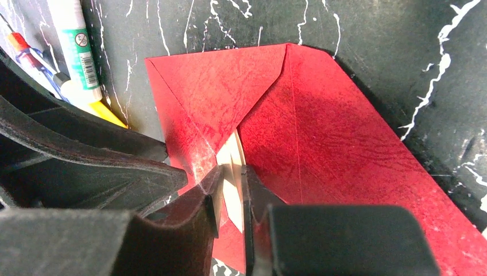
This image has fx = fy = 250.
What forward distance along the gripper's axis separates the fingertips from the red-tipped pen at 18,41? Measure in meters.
0.163 meters
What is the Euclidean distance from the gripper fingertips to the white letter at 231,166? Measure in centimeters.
0.2 centimeters
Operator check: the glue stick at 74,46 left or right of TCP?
left
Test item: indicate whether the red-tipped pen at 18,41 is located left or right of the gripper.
left
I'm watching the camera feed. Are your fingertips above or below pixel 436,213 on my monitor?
above
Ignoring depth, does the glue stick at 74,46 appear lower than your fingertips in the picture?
no
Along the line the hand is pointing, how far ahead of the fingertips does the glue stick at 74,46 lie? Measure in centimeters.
9.5 centimeters
